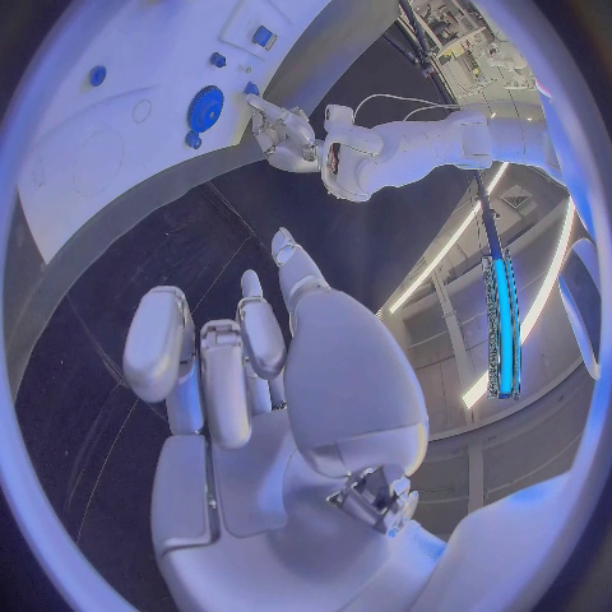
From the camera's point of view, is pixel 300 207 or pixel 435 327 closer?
pixel 300 207

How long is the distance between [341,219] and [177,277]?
98.8 centimetres

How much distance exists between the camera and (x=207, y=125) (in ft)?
0.62

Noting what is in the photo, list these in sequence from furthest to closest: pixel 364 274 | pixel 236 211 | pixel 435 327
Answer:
pixel 435 327, pixel 364 274, pixel 236 211

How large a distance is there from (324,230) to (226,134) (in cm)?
89.1

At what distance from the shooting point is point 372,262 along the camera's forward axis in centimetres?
123.0

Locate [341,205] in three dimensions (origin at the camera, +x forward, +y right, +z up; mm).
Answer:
(1014, 260, 510)

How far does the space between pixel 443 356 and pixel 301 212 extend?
2.68m

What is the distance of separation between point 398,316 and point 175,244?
302.1cm

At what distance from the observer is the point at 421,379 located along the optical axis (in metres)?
2.22

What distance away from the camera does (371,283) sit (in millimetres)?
1331

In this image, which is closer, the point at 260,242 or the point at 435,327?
the point at 260,242

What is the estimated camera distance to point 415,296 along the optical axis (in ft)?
8.23

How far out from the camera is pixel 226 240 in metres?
0.89

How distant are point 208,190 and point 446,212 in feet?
5.70

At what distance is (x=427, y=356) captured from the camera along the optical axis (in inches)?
88.90

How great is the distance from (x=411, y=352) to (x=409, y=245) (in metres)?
1.88

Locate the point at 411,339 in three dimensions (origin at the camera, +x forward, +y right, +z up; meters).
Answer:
(2.491, 1.833, -0.449)

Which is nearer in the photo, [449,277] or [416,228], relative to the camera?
[416,228]

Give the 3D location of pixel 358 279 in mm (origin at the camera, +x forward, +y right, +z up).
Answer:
(1308, 462, 164)

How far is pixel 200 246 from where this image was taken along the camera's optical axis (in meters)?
0.80

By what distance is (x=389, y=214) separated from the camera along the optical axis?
1.04m

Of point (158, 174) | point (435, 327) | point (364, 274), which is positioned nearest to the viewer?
point (158, 174)
